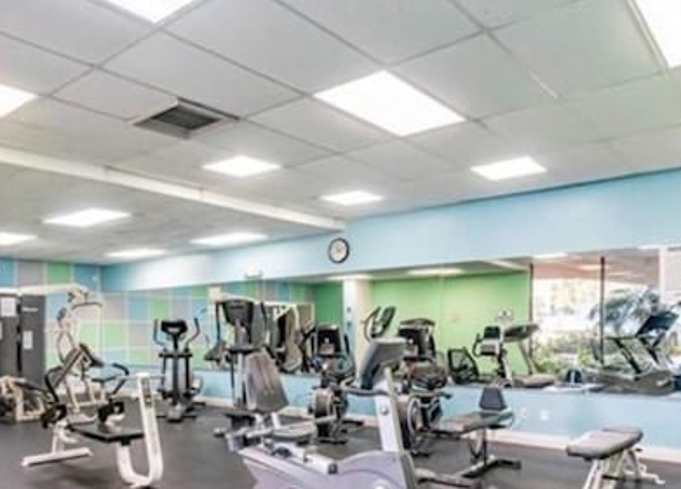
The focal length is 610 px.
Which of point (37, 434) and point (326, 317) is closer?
point (37, 434)

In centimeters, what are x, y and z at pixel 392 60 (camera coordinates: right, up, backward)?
(27, 98, -340)

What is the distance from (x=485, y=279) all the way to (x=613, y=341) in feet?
5.04

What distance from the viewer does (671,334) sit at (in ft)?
20.1

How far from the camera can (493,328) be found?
7.26m

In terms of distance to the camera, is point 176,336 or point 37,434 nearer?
point 37,434

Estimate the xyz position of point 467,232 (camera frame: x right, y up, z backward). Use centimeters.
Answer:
(138, 11, -694)

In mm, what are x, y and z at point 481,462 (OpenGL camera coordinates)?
(1192, -1865, -5174)

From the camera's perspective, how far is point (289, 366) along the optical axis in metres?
8.50

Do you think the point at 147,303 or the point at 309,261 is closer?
the point at 309,261

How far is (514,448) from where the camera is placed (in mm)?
6116

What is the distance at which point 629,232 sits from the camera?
5.96 m

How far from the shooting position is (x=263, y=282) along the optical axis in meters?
9.14

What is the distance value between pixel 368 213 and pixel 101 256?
5466mm

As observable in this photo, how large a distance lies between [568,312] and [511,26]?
4465 millimetres

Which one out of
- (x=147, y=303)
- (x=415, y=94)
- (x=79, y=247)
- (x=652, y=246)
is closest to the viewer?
(x=415, y=94)

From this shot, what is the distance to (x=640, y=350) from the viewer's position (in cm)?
632

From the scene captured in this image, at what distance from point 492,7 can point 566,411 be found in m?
4.49

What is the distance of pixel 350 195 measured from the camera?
6550 mm

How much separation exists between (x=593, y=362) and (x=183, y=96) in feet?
16.6

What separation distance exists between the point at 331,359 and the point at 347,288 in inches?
52.6

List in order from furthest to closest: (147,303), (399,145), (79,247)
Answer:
(147,303)
(79,247)
(399,145)

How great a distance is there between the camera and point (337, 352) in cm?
754
